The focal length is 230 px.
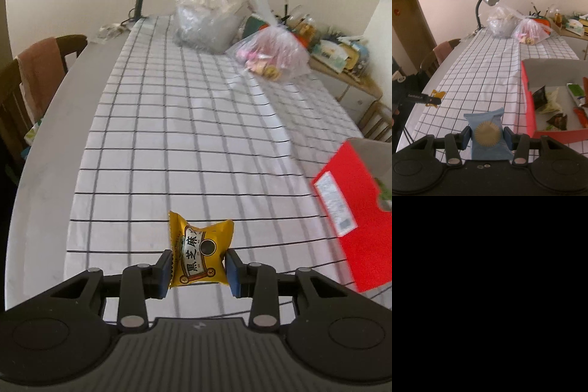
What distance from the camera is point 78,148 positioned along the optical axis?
296 millimetres

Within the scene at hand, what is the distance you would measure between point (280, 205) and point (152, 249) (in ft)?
0.619

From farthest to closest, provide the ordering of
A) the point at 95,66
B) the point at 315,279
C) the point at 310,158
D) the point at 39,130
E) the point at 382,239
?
the point at 95,66 > the point at 310,158 > the point at 39,130 > the point at 382,239 > the point at 315,279

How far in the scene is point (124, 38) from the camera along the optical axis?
559mm

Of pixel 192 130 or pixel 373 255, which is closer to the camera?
pixel 373 255

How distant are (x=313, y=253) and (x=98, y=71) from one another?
1.802ft

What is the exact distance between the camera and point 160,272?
99 mm

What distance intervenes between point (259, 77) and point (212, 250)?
0.564m

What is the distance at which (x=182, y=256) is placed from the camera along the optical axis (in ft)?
0.449

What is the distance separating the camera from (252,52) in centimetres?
51.2

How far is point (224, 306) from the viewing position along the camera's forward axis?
0.220 meters

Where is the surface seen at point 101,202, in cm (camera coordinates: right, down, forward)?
(-11.5, 0.7, 25.8)

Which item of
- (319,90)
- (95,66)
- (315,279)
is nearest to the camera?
(315,279)

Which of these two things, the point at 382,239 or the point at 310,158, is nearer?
the point at 382,239

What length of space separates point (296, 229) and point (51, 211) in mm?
325

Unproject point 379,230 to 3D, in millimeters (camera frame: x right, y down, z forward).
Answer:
(240, 43, 221)

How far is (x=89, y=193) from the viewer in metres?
0.261

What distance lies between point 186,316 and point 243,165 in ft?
0.746

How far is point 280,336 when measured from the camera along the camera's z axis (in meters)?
0.053

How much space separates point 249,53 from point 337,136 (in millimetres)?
318

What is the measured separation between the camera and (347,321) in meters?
0.050

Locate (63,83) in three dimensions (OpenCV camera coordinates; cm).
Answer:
(-28.9, -24.9, 38.6)

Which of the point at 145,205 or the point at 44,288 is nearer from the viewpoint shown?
the point at 44,288
